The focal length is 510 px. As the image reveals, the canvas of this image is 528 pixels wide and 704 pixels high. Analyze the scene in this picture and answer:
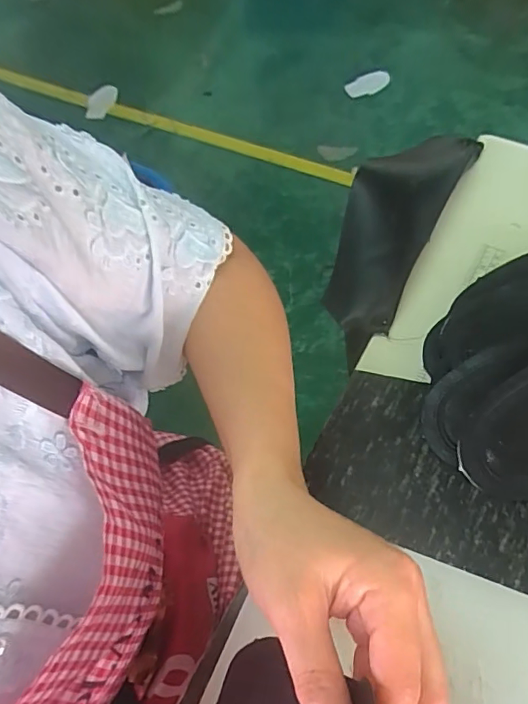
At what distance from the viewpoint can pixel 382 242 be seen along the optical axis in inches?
17.04

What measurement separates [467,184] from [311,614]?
433mm

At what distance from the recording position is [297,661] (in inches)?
6.66

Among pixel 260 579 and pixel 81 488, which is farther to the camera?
pixel 81 488

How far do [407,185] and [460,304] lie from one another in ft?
0.370

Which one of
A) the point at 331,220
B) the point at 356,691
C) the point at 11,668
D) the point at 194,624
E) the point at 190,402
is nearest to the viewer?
the point at 356,691

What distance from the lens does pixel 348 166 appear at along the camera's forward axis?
149.6cm

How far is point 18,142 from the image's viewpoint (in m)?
0.254

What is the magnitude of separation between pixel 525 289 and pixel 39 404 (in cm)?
34.4

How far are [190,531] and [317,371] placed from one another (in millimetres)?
868

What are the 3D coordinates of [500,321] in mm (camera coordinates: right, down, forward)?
(180, -22, 370)

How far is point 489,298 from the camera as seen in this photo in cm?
39.4

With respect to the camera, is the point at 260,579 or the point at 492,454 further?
the point at 492,454

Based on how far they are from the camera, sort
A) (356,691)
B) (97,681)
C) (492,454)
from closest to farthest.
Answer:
(356,691), (97,681), (492,454)

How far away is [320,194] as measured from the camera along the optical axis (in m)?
1.491

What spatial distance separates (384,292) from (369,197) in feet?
0.263

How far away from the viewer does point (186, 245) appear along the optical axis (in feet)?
1.077

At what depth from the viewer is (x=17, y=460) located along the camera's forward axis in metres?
0.235

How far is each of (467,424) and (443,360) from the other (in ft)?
0.187

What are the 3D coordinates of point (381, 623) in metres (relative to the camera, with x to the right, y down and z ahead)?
(0.043, 0.100, 0.168)

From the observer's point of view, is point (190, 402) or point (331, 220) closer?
point (190, 402)

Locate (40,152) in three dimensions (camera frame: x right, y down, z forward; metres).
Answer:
(-0.095, -0.083, 0.261)

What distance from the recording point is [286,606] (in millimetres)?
179
